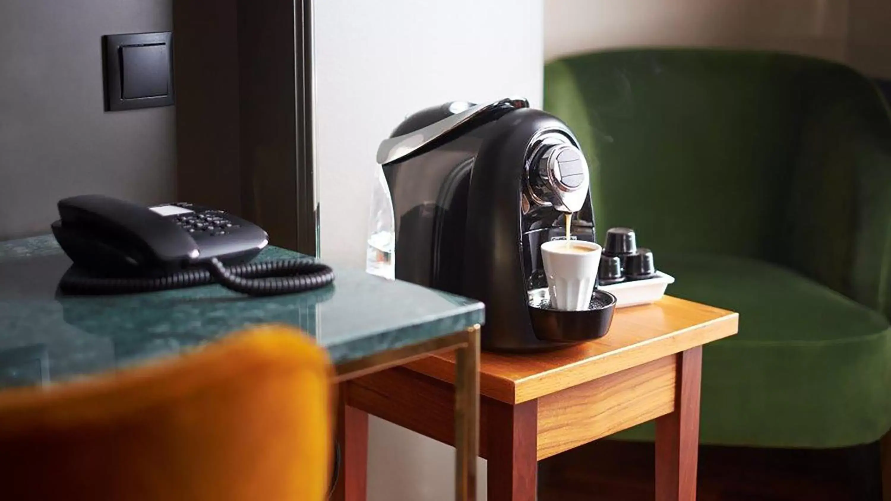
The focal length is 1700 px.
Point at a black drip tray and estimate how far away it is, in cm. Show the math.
Location: (570, 319)
Edges: (530, 318), (611, 318)
Size in pixels = 611 - 530 = 81 px
True size ≈ 8.2 cm
Depth = focal length × true size / size in pixels = 1700 × 8.2 / 81 = 172.1 cm
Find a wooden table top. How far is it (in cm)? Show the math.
Location: (595, 354)
Edges: (411, 367), (737, 314)
Size in pixels = √((737 - 411)² + (367 - 314)²) = 330 px
True size ≈ 34.4 cm
Depth = focal length × true size / size in pixels = 1700 × 34.4 / 330 = 177.2 cm
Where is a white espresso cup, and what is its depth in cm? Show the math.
Location: (571, 272)
Edges: (570, 240), (571, 310)
Size in pixels = √((571 - 570)² + (310 - 240)²) = 70 px
True size ≈ 7.1 cm
Depth = focal length × true size / size in pixels = 1700 × 7.1 / 70 = 172.4 cm
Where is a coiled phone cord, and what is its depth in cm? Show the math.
Location: (216, 273)
Edges: (59, 284), (331, 273)
Size in pixels = √((331 - 59)² + (284 - 273)²) = 272 px
True size ≈ 24.3 cm
Depth = focal length × true size / size in pixels = 1700 × 24.3 / 272 = 151.9 cm
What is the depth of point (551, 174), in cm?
170.0
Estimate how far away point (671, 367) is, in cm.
185.8
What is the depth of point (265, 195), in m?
1.912
